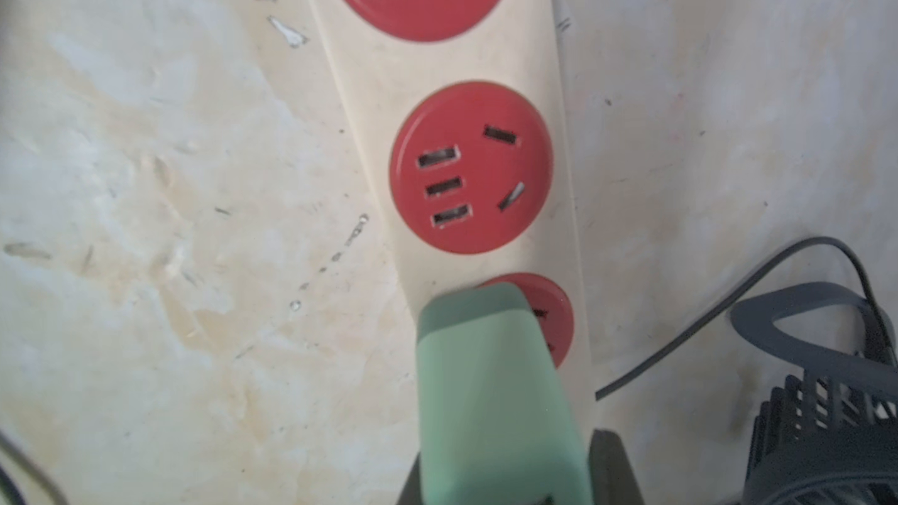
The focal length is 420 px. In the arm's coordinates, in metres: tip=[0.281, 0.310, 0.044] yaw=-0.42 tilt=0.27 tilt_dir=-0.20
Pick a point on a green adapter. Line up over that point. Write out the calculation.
Green adapter: at (495, 408)
Where the gripper would land: (448, 331)
Gap right in the picture ~ -0.003 m
Gap up in the picture ~ 0.028 m (measured in the arm's xy plane; from this camera angle, the point appears below the landing spot)
Picture right, in the arm's axes = (cos(yaw), sin(yaw)) = (cos(-0.42), sin(-0.42)) = (0.913, -0.408)
Picture up, in the arm's axes = (-sin(yaw), cos(yaw)) = (0.408, 0.913)
Move = gap right * picture right + gap up * picture up = -0.003 * (0.913, -0.408) + 0.028 * (0.408, 0.913) = (0.009, 0.027) m
New position = tip + move = (0.281, 0.310) + (0.009, 0.027) = (0.290, 0.337) m
Distance to move = sqrt(0.009**2 + 0.027**2) = 0.028 m
Lined up already (within 0.02 m)? 0.028 >= 0.02, so no
